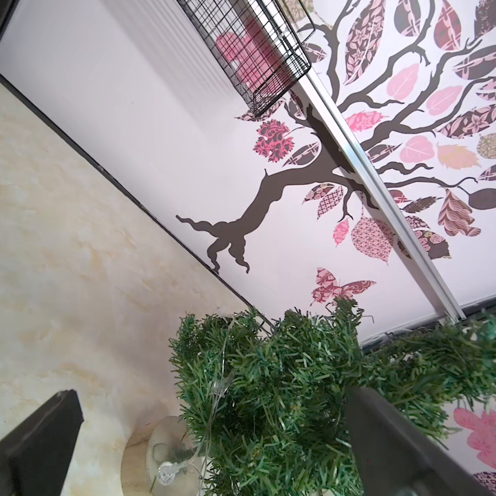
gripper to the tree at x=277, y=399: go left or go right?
Right.

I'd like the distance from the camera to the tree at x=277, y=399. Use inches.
8.9 inches.

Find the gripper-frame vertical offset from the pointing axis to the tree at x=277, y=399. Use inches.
4.5 inches down.

